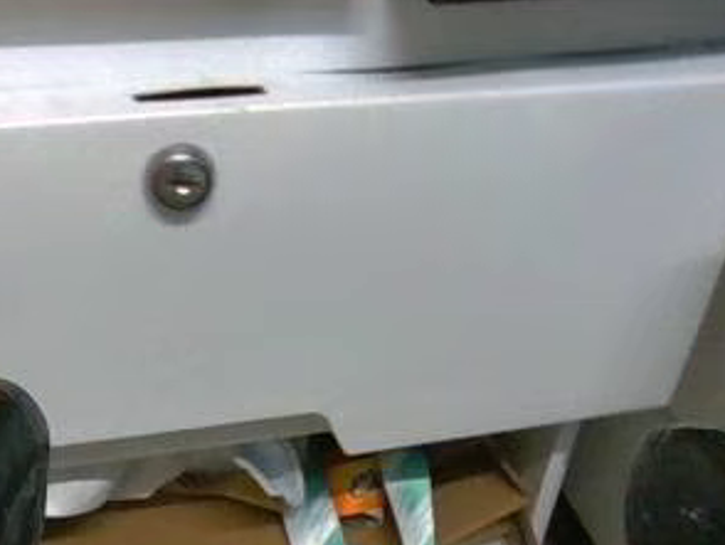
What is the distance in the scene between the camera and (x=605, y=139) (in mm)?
334

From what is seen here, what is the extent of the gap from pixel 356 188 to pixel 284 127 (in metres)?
0.033

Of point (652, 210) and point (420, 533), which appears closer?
point (652, 210)

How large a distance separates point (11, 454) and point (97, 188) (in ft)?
0.699

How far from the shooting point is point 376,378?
365 mm

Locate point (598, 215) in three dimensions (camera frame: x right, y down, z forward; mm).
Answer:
(79, -18, 352)

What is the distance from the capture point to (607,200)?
13.75 inches

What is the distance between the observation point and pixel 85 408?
333mm

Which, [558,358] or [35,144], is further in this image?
[558,358]

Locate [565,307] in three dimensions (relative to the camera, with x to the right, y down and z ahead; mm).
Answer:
(73, 14, 373)

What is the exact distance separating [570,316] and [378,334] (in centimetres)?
7.5

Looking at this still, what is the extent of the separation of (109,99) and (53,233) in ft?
0.139

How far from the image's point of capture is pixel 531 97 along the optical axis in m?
0.317

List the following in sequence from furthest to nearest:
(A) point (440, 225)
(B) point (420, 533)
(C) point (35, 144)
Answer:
1. (B) point (420, 533)
2. (A) point (440, 225)
3. (C) point (35, 144)

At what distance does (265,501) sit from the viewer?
0.430 m

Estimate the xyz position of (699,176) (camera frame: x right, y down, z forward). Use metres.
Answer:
(0.113, -0.031, 0.355)

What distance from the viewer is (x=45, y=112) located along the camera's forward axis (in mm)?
277

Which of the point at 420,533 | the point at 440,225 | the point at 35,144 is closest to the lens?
the point at 35,144

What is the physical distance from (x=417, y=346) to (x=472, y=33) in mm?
109

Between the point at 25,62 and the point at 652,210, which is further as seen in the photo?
the point at 652,210

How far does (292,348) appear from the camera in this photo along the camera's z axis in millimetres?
346

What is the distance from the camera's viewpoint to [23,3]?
27.3 cm
